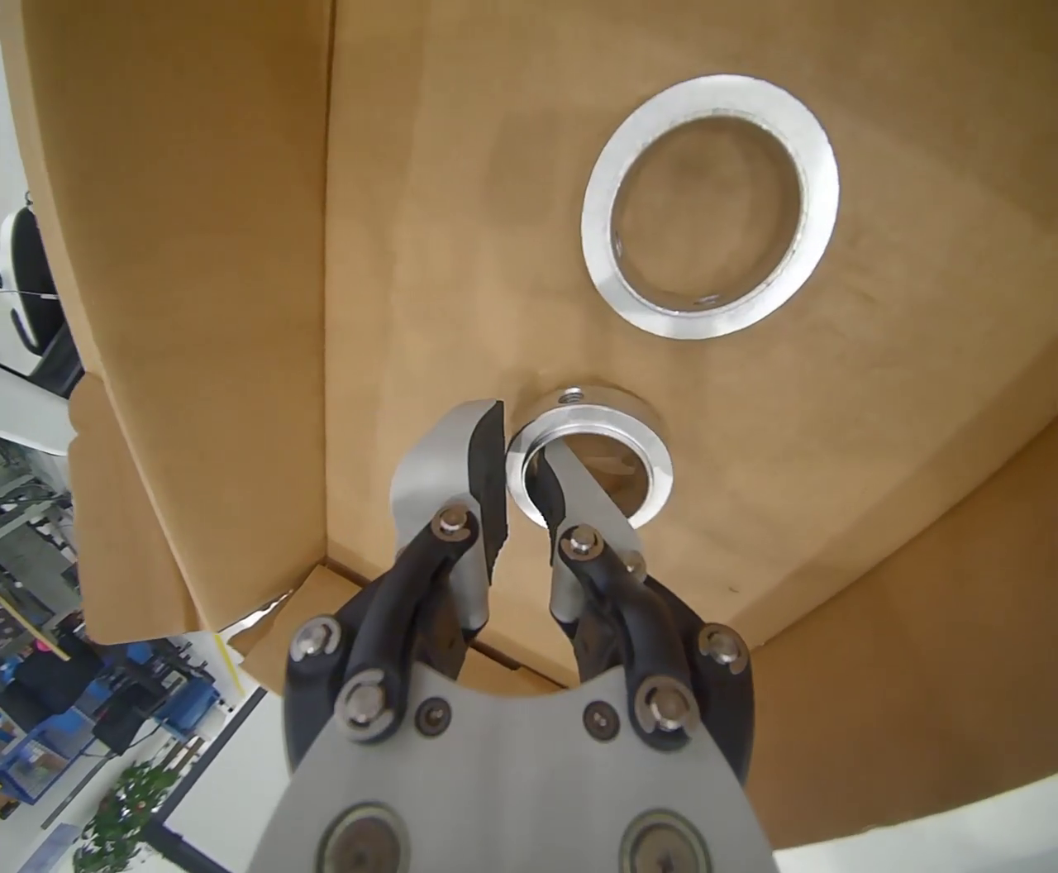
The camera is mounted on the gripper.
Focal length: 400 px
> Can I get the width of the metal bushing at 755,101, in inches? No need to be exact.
2 inches
